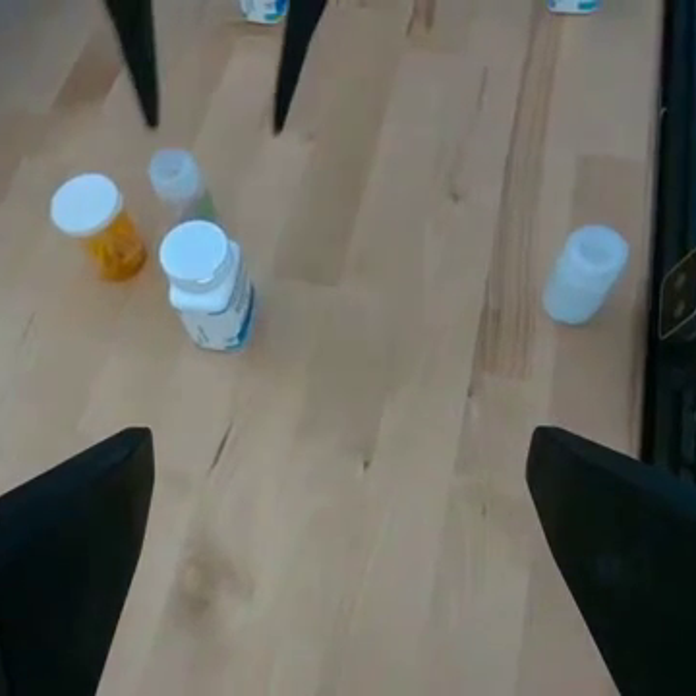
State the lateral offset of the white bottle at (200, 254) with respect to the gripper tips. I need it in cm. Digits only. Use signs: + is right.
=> -5.5
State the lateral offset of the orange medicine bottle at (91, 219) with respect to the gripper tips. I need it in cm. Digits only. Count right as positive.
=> -13.0
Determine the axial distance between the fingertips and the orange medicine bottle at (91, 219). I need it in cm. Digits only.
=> 30.2
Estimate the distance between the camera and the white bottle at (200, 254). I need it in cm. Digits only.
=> 34.8
